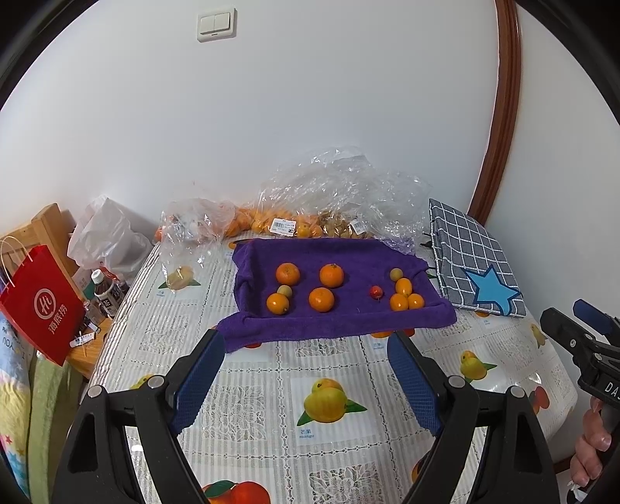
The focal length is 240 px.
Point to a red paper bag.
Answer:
(39,306)

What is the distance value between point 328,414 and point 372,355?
0.11 meters

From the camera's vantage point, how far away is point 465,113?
0.46m

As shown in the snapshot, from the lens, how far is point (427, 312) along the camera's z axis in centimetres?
34.8

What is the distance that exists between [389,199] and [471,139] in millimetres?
398

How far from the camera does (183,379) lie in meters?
0.07

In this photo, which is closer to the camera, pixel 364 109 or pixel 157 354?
pixel 157 354

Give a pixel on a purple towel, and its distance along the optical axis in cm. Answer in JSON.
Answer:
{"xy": [341, 318], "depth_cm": 33.0}

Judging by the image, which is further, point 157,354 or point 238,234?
point 238,234

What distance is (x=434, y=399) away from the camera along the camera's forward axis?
0.06m

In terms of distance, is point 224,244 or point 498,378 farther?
point 224,244

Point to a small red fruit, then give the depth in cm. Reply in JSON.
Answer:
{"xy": [375, 292], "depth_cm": 39.8}

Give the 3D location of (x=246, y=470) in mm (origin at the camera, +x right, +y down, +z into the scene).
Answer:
(-66, 222, 187)

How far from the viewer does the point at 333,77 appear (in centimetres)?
42.1

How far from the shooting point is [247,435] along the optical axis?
221 millimetres

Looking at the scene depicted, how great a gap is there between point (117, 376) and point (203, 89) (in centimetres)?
60.7

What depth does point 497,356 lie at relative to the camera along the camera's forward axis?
30.2 centimetres

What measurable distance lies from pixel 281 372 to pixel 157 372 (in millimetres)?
181

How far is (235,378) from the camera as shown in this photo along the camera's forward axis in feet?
0.92

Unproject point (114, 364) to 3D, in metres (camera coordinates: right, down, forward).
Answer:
(-0.299, 0.148, 0.258)
